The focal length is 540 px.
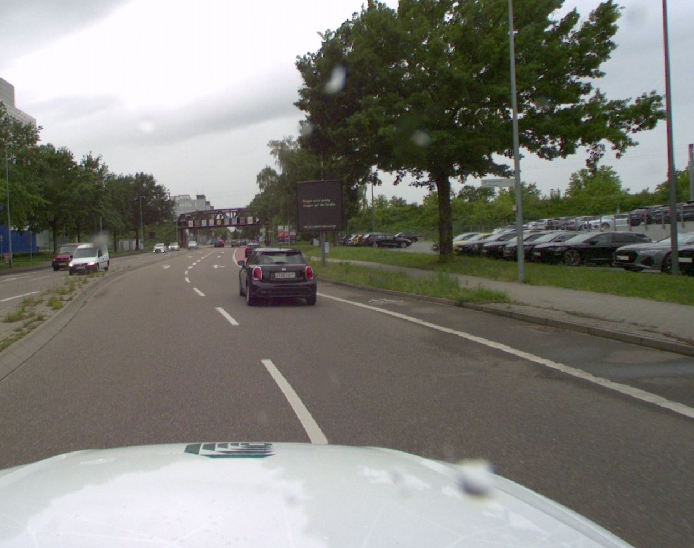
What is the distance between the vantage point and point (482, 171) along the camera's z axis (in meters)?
24.0

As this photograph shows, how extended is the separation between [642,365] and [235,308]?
7.86 meters

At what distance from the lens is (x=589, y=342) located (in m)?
9.02

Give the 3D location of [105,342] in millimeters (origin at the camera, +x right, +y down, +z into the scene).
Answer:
(-3794, 1085, 7877)

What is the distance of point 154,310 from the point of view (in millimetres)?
11911

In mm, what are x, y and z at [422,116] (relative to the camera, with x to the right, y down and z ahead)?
(2685, -6136, 21977)

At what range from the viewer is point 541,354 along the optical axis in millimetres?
7857

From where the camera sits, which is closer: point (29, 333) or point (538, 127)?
point (29, 333)

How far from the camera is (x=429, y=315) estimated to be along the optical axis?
1168 centimetres

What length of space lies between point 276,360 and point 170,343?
2.06 m

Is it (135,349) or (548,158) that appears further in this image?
(548,158)

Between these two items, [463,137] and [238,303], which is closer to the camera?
[238,303]

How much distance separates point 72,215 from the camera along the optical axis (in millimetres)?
57574

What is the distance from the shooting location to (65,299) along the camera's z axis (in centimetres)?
1242

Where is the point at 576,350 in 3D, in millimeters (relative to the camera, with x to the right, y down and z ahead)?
(2949, 997, 8355)

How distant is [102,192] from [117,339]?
61895 mm

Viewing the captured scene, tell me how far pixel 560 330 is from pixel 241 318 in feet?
18.5

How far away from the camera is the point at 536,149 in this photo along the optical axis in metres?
23.5

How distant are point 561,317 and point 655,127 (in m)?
15.5

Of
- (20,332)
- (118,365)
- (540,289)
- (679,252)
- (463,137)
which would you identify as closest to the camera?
(118,365)

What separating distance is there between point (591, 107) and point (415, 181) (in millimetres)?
7714

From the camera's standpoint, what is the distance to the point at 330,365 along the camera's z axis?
686 cm

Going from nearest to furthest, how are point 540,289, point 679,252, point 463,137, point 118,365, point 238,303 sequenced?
point 118,365, point 238,303, point 540,289, point 679,252, point 463,137
